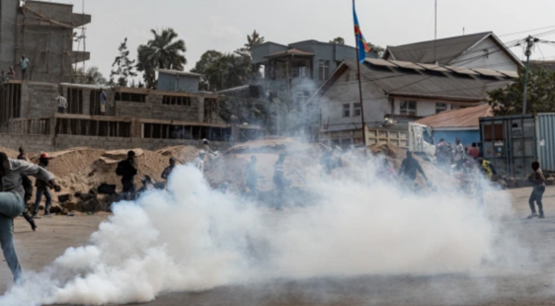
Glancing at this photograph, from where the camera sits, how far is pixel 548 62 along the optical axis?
237 ft

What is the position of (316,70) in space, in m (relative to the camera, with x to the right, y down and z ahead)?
(3.34, -7.08, 60.18)

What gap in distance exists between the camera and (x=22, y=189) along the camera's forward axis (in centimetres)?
883

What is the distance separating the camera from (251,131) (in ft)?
125

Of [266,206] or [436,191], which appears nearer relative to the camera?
[436,191]

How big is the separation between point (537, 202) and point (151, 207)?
12050mm

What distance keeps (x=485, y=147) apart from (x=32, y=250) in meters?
23.9

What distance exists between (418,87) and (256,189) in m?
27.3

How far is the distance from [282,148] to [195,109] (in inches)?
696

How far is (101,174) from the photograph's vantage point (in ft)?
94.0

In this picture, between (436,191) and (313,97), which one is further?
(313,97)

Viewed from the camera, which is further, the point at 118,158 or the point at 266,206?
the point at 118,158

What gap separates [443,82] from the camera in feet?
172

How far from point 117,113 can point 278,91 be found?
13.1 meters

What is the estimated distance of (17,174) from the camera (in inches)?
342

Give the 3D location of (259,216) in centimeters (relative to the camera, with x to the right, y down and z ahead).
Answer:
(-33, 114, 1252)

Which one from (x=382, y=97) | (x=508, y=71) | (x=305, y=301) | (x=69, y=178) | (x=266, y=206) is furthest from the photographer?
(x=508, y=71)

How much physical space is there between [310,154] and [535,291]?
21044 millimetres

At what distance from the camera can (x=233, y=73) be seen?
7127cm

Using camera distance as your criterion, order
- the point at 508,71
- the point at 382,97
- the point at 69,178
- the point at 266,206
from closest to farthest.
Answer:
the point at 266,206 < the point at 69,178 < the point at 382,97 < the point at 508,71

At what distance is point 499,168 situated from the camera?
104 ft

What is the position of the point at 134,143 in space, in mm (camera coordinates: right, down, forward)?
(-7858, -516, 38212)

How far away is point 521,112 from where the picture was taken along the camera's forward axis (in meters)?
41.0
